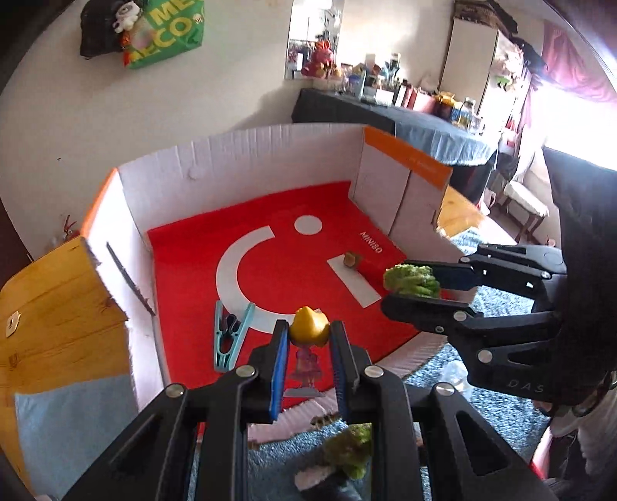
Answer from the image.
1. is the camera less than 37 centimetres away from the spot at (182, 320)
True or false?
True
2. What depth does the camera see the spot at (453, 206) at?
Roughly 36.9 centimetres
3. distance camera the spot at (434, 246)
Roughly 21.9 centimetres
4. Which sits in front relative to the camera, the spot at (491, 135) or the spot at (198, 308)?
The spot at (198, 308)
